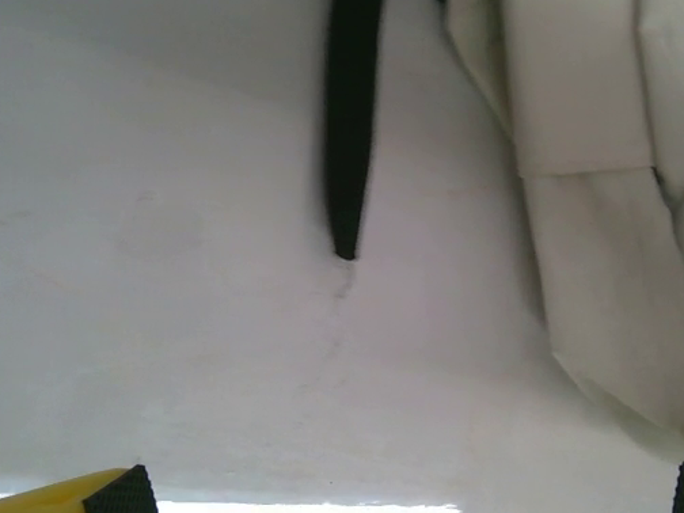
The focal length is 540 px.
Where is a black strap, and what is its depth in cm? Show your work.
Position in the image: (349, 107)
Opposite edges: (324, 113), (372, 116)
Size in the image = √((372 - 324)² + (116 - 113)²) = 48 px
True size ≈ 1.9 cm
Distance from the camera = focal length × true size / size in the image = 540 × 1.9 / 48 = 21.4 cm
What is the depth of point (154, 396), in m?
0.19
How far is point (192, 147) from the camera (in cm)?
18.6
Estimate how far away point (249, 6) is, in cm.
18.8
